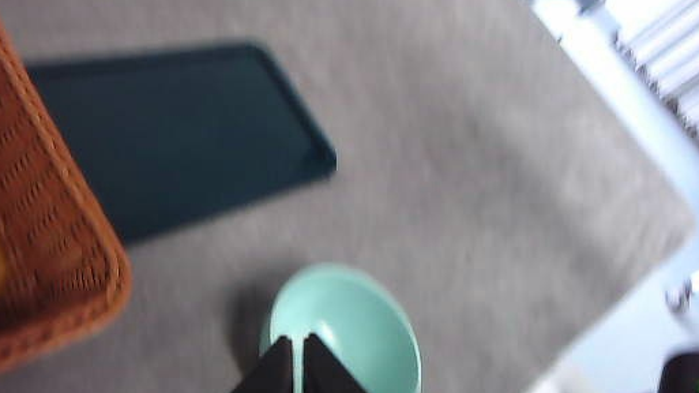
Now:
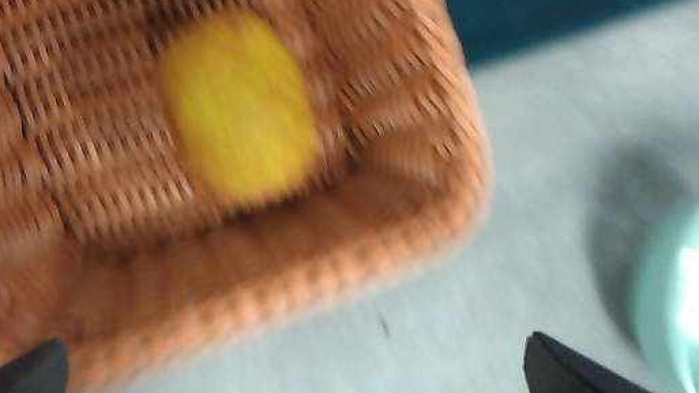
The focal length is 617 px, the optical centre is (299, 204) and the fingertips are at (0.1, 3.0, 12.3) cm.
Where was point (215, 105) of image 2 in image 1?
out of view
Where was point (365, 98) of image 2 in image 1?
[46, 254]
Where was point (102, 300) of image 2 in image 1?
out of view
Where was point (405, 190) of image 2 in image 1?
[74, 299]
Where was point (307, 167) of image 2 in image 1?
out of view
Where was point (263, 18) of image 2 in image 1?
out of view
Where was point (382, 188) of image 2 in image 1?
[59, 303]
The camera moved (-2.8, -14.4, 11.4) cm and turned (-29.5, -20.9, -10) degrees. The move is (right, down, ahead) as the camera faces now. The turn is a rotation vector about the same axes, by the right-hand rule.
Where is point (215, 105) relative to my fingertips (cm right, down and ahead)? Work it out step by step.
In image 1: out of view, so can't triangulate
Estimated depth ≈ 22.2 cm
Right of the camera = (x − centre x) × depth ÷ focal length = (215 − 299) × 22.2 ÷ 617 = -3.0 cm
Down from the camera = (y − centre y) × depth ÷ focal length = (105 − 204) × 22.2 ÷ 617 = -3.6 cm
Offset = (right, down, depth) − fingertips = (-3.0, -3.6, 22.2) − (0.1, 3.0, 12.3) = (-3.1, -6.6, 9.9) cm
Between the fingers? no
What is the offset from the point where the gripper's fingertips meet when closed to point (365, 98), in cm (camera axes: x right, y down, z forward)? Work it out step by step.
In image 1: (46, 254)
Lens distortion: small
Corrected for the turn = (46, 254) rotated by (29.5, 20.9, 10) degrees = (298, -103)
Parallax in y = -103 − 98 = -201 px
Pixels from centre = -103 − 204 = -307 px
Depth = (focal length × move down − pixels from centre × move ahead) ÷ parallax = (617 × (-14.4) − (-307) × 11.4) ÷ (-201) = (-8884.8 − (-3499.8)) ÷ (-201) = -5385 ÷ (-201) = 26.8 cm
Right of the camera = (x − centre x) × depth ÷ focal length = (365 − 299) × 26.8 ÷ 617 = 2.9 cm
Down from the camera = (y − centre y) × depth ÷ focal length = (98 − 204) × 26.8 ÷ 617 = -4.6 cm
Offset = (right, down, depth) − fingertips = (2.9, -4.6, 26.8) − (0.1, 3.0, 12.3) = (2.8, -7.6, 14.5) cm
Between the fingers? no
